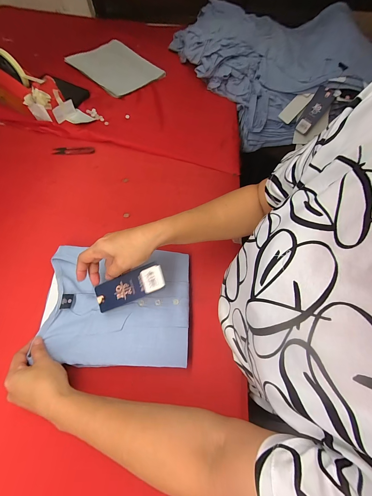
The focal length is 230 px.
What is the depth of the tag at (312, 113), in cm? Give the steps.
Opposite edges: (332, 89), (299, 134)
Real size ≈ 17.0 cm
Apparent size = √((332 − 299)² + (134 − 89)²) = 56 px
Distance from the camera = focal length × real size / apparent size = 230 × 17.0 / 56 = 69.8 cm
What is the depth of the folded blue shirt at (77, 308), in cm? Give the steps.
Opposite edges: (44, 307), (189, 307)
Real size ≈ 25.6 cm
Apparent size = 189 − 44 = 145 px
Distance from the camera = focal length × real size / apparent size = 230 × 25.6 / 145 = 40.6 cm
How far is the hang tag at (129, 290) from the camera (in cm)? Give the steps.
Opposite edges: (97, 301), (162, 273)
Real size ≈ 11.3 cm
Apparent size = √((162 − 97)² + (301 − 273)²) = 71 px
Distance from the camera = focal length × real size / apparent size = 230 × 11.3 / 71 = 36.6 cm
